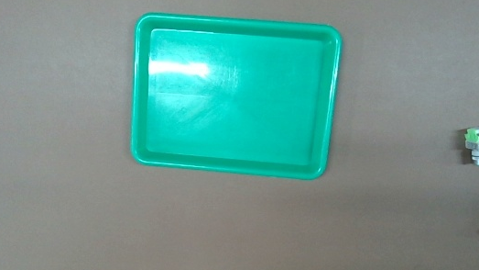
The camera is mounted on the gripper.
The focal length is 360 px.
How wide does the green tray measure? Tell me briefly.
34.0 centimeters wide.
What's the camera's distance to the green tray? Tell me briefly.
Estimated at 61.3 centimeters.
